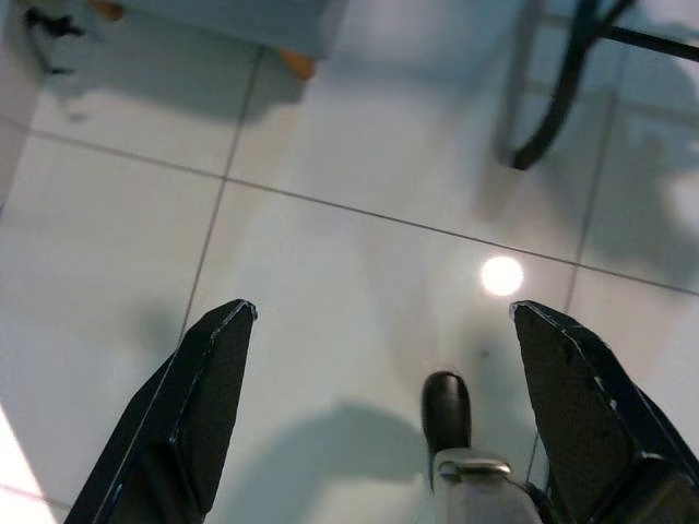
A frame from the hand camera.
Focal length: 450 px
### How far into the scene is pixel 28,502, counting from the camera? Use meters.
0.715 m.

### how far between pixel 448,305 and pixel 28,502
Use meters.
0.743 m.

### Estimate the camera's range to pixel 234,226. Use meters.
0.713 m.

